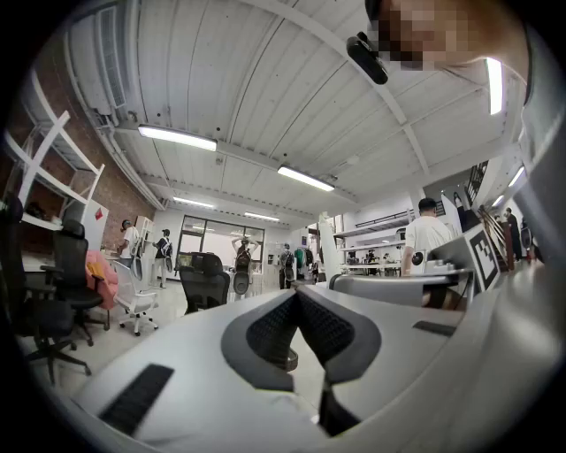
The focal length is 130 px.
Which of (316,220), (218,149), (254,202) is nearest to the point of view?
(218,149)

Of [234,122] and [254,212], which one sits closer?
[234,122]

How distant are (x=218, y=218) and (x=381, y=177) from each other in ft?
16.086

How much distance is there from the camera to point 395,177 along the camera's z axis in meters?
2.233

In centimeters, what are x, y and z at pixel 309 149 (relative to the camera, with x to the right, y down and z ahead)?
(29.8, -115.9, 190.2)

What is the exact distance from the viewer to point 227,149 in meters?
1.706

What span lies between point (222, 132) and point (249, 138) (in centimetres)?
40.8

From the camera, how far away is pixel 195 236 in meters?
3.922

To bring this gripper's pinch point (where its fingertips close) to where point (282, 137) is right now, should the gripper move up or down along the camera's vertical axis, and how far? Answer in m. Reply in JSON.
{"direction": "up", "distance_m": 1.290}

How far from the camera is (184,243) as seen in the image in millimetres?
3703

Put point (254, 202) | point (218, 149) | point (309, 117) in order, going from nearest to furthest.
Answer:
point (309, 117), point (218, 149), point (254, 202)

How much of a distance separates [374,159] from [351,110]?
3.428 ft

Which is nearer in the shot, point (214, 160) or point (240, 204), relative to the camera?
point (214, 160)

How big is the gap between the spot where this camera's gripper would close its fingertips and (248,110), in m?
1.908

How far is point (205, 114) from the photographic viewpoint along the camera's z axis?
4.053 ft

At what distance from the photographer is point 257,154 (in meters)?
1.972

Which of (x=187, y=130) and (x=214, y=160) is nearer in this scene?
(x=187, y=130)

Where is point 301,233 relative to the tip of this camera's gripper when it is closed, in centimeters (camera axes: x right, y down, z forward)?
(48.1, 32.1, 559.4)

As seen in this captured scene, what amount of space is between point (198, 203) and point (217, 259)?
291.1cm

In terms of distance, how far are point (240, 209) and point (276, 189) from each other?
1735 millimetres

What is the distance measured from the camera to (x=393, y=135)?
1.371 metres

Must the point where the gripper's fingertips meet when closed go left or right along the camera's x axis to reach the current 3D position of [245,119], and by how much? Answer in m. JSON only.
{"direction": "left", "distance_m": 0.578}

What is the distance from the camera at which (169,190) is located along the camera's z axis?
2929 millimetres

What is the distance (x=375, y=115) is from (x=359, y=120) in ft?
0.693

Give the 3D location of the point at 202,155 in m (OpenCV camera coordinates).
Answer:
(-1.568, -1.239, 1.973)

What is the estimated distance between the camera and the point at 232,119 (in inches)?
54.22

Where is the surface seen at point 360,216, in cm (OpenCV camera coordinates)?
(321.7, -37.2, 566.6)
